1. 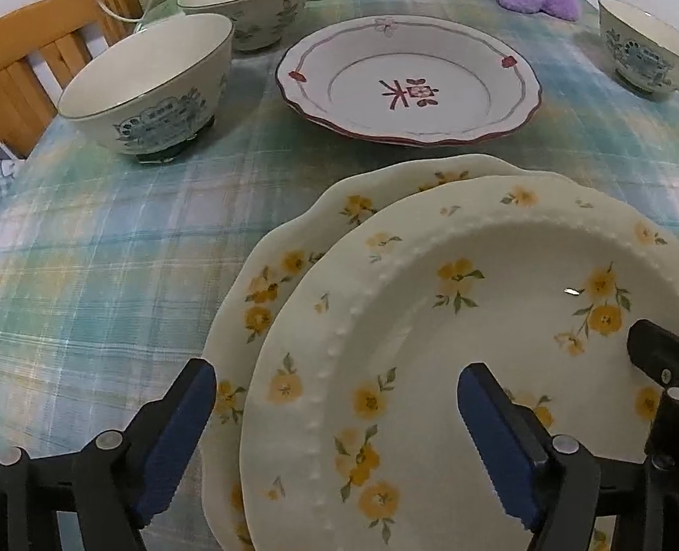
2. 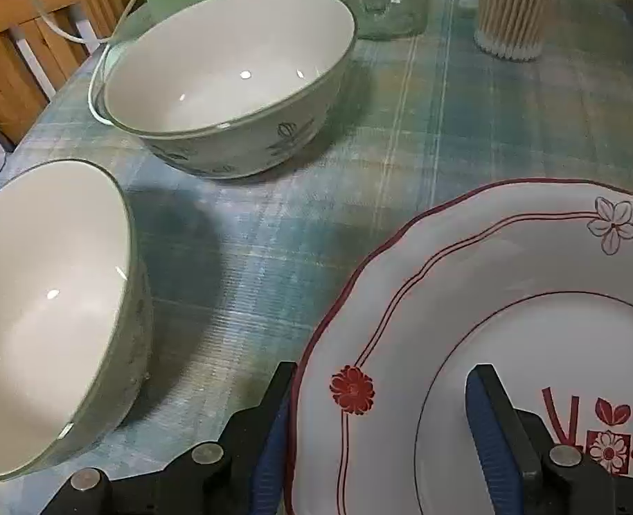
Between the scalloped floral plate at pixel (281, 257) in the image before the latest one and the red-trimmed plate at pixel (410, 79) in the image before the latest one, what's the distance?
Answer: Approximately 18.5cm.
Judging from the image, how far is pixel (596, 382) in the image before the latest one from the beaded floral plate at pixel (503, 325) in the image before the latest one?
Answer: My estimate is 4.9cm.
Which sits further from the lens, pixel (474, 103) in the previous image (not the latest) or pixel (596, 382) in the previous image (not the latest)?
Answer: Probably pixel (474, 103) in the previous image (not the latest).
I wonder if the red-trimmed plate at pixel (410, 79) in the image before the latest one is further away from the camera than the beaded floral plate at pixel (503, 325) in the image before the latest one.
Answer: Yep
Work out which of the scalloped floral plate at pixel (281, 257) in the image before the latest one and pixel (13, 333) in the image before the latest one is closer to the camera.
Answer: That's the scalloped floral plate at pixel (281, 257) in the image before the latest one.
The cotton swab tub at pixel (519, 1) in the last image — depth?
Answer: That's 21.3cm.
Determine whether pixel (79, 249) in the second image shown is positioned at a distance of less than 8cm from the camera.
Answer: Nope
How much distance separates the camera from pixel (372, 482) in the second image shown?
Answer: Maybe 9.8cm.
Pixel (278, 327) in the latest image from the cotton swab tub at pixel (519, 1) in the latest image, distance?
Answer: roughly 24.3cm
